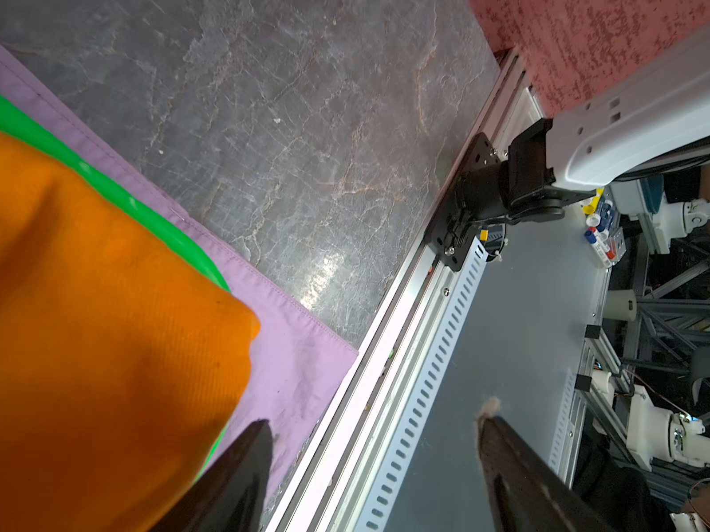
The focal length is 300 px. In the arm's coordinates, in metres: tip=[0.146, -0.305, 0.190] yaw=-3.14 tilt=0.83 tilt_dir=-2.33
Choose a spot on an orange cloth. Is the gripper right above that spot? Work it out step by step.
Orange cloth: pixel (68, 323)
Where the gripper would land: (241, 349)
Offset right in the picture ≈ -0.079 m
Offset up in the picture ≈ 0.033 m
Picture right, in the arm's axes = (cos(yaw), sin(yaw)) = (cos(-3.14), sin(-3.14)) = (-1.000, -0.002)
Picture up, in the arm's axes = (-sin(yaw), cos(yaw)) = (0.002, -1.000)
Move = offset right × picture right + offset up × picture up = -0.079 × (-1.000, -0.002) + 0.033 × (0.002, -1.000) = (0.079, -0.033) m
New position = tip + move = (0.146, -0.305) + (0.079, -0.033) = (0.225, -0.338) m
Distance to move = √(0.079² + (-0.033)²) = 0.086 m
Lined up (within 0.02 m)? 0.086 ≥ 0.02, so no
